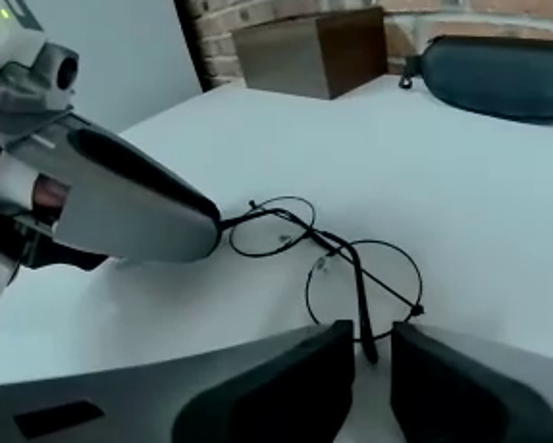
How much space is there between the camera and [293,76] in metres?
0.352

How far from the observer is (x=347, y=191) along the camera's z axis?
7.68 inches

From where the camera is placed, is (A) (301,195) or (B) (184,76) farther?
(B) (184,76)

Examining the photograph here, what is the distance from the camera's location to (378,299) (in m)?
0.131

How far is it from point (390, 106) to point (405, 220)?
0.173 metres

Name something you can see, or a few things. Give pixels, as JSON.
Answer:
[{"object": "glasses", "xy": [334, 262]}]

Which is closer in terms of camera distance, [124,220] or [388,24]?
[124,220]

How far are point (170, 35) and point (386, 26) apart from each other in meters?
0.597

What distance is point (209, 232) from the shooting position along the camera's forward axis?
16.3 cm

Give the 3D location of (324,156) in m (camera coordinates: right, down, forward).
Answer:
(0.039, -0.054, 0.237)

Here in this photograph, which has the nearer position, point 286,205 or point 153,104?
point 286,205

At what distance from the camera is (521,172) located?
14.7 centimetres

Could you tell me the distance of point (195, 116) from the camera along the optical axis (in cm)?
43.6

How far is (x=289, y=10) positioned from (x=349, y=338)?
1.781 feet

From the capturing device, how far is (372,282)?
139 millimetres

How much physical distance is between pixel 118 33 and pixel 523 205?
2.763ft

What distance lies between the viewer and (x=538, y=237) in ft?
0.368

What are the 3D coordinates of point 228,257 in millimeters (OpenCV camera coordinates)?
(-30, 22, 189)
